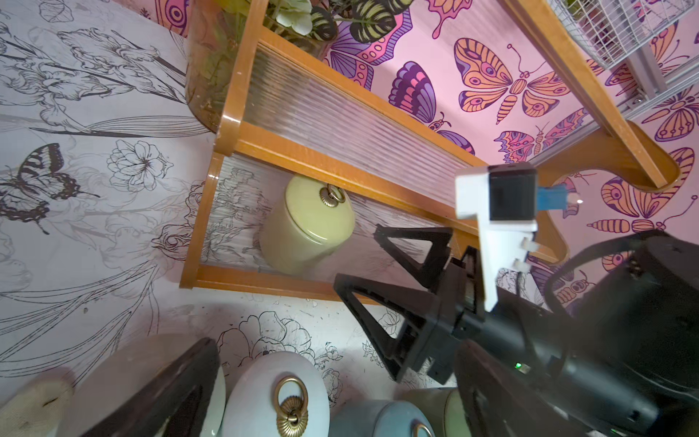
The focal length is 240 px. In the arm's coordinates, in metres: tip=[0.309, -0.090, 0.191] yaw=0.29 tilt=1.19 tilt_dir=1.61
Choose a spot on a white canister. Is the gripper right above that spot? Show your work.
White canister: at (277, 398)
Spot straight below the gripper: (259, 378)
Gap right in the image ≈ 0.011 m
Gap up in the image ≈ -0.011 m
Image right, in the arm's axes = (cos(yaw), sin(yaw)) = (cos(0.29), sin(0.29)) = (0.958, 0.286)
Image up, in the arm's axes = (-sin(yaw), cos(yaw)) = (-0.286, 0.958)
Move = gap right × image right + gap up × image up = 0.011 × (0.958, 0.286) + (-0.011) × (-0.286, 0.958) = (0.014, -0.007) m
Target = tip + move = (0.309, -0.090) + (0.014, -0.007) = (0.323, -0.097) m
Distance to move = √(0.014² + (-0.007)²) = 0.016 m
Lined up (within 0.02 m)? 0.016 < 0.02, so yes
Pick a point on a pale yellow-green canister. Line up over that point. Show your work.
Pale yellow-green canister: at (309, 223)
Spot straight below the gripper: (259, 378)
Gap right in the image ≈ 0.016 m
Gap up in the image ≈ 0.109 m
Image right, in the arm's axes = (cos(yaw), sin(yaw)) = (cos(0.29), sin(0.29)) = (0.958, 0.286)
Image up, in the arm's axes = (-sin(yaw), cos(yaw)) = (-0.286, 0.958)
Move = gap right × image right + gap up × image up = 0.016 × (0.958, 0.286) + 0.109 × (-0.286, 0.958) = (-0.016, 0.109) m
Target = tip + move = (0.309, -0.090) + (-0.016, 0.109) = (0.293, 0.019) m
Distance to move = √((-0.016)² + 0.109²) = 0.110 m
Lined up to begin with (within 0.02 m)? 0.110 ≥ 0.02, so no
